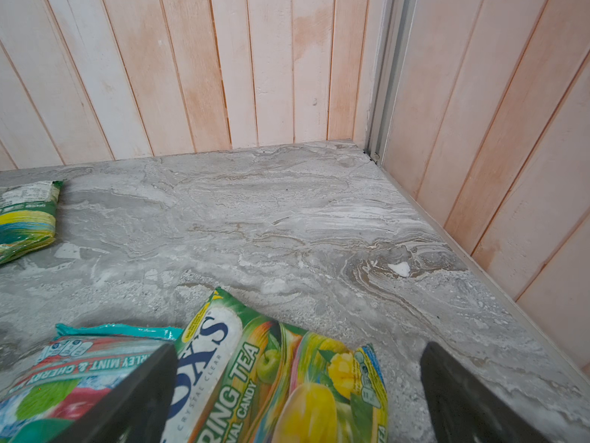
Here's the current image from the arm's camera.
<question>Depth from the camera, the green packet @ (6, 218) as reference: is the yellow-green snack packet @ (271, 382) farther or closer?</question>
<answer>closer</answer>
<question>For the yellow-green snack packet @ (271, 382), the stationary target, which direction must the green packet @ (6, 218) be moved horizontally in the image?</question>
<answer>right</answer>
